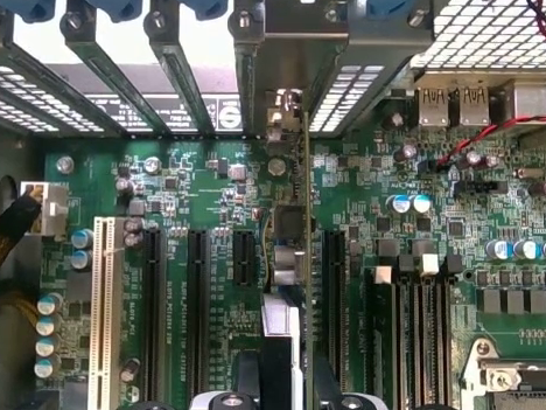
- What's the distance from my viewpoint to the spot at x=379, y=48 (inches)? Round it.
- 4 in.
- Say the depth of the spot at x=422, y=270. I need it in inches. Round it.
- 8 in.
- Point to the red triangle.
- Not found.
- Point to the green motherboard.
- x=222, y=291
